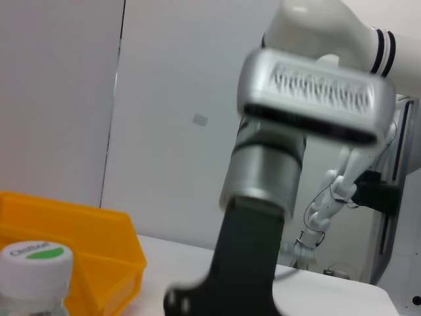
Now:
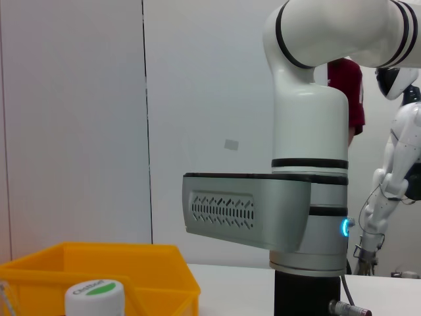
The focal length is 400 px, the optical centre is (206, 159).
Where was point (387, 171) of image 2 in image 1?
[339, 173]
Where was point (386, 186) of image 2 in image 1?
[335, 187]
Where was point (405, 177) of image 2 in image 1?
[355, 182]
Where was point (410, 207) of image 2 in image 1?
[353, 211]
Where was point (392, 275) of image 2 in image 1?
[324, 272]
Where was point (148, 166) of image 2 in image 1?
[109, 127]
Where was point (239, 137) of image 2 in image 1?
[209, 113]
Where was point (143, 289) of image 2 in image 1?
[85, 254]
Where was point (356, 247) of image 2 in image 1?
[296, 241]
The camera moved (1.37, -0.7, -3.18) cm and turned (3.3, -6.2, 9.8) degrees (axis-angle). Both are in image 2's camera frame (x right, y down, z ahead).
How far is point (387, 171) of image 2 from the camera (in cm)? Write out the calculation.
In image 1: (339, 173)
Lens distortion: small
Corrected for the turn = (339, 173) rotated by (-3.3, 6.2, -9.8) degrees = (392, 169)
Disparity in x = 392 - 387 = 5 px, too small to triangulate
Depth by eye ≈ 199.0 cm
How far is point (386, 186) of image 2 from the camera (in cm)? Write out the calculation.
In image 1: (335, 187)
Lens distortion: small
Corrected for the turn = (335, 187) rotated by (-3.3, 6.2, -9.8) degrees = (390, 185)
Disparity in x = 390 - 386 = 4 px, too small to triangulate
Depth by eye ≈ 182.5 cm
